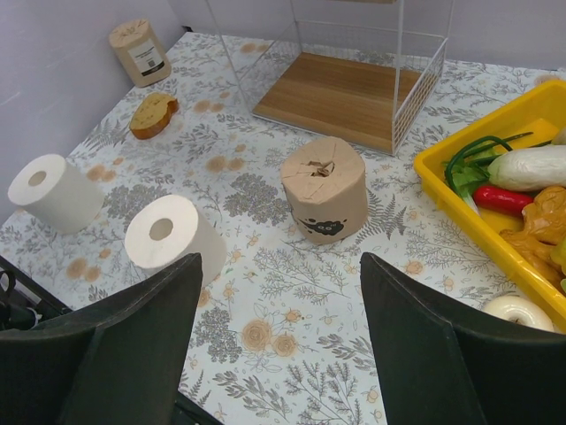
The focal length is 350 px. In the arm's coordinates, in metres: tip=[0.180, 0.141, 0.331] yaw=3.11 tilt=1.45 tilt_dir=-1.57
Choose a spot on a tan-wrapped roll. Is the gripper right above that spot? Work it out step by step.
Tan-wrapped roll: pixel (323, 174)
Going straight down, the gripper lands at: (350, 375)
Gap right in the picture ~ -0.002 m
Gap up in the picture ~ 0.222 m
Picture right, in the arm's axes = (cos(yaw), sin(yaw)) = (cos(3.11), sin(3.11)) = (-1.000, 0.032)
Picture up, in the arm's axes = (-sin(yaw), cos(yaw)) = (-0.032, -1.000)
Move = gap right * picture right + gap up * picture up = -0.002 * (-1.000, 0.032) + 0.222 * (-0.032, -1.000) = (-0.005, -0.222) m
New position = tip + move = (0.180, 0.141) + (-0.005, -0.222) = (0.175, -0.081) m
Length of the move = sqrt((-0.005)**2 + (-0.222)**2) = 0.222 m
Lined up (within 0.02 m)? 0.222 >= 0.02, so no
